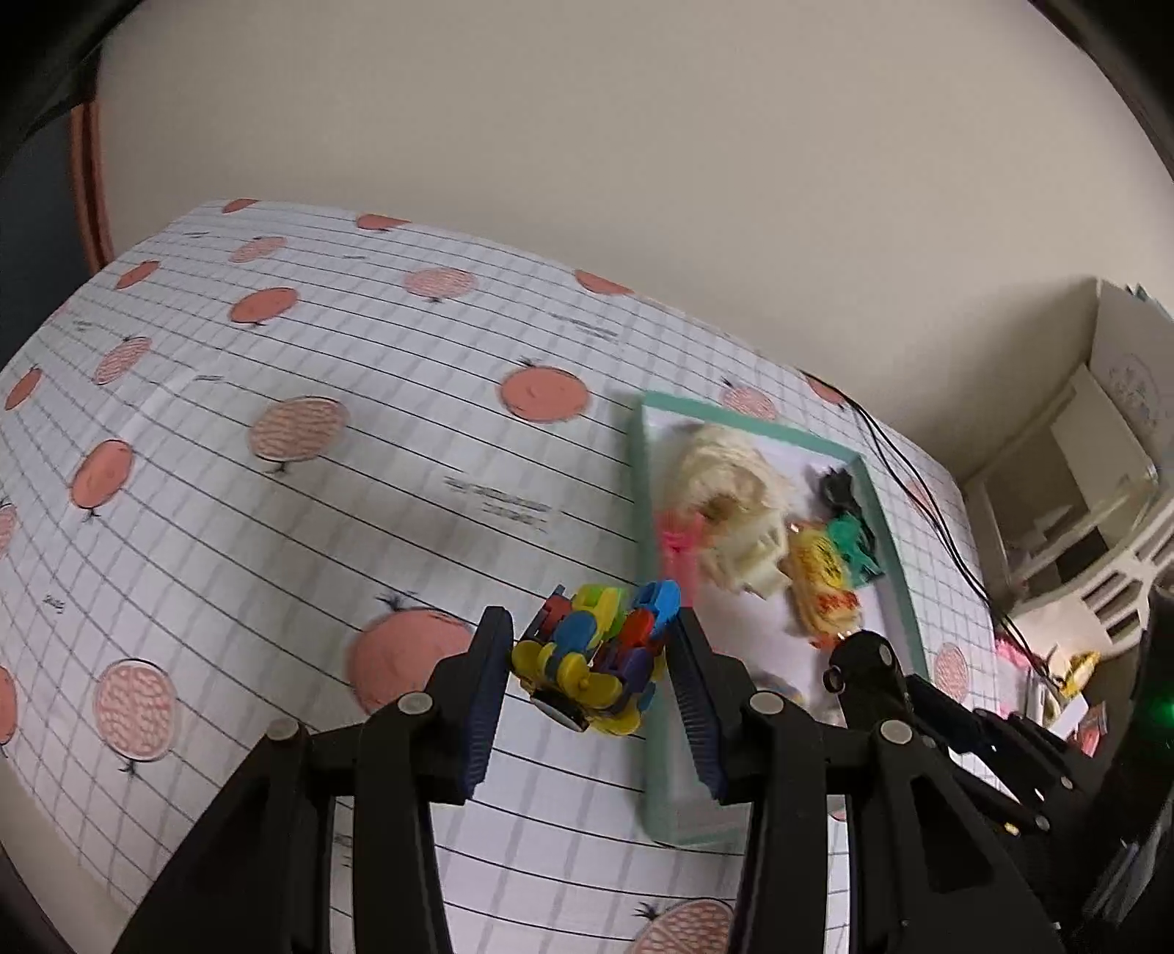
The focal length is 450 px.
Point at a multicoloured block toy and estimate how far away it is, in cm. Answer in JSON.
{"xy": [588, 660], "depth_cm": 9.9}
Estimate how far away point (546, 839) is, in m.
0.172
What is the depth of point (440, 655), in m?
0.210
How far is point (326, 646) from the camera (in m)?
0.193
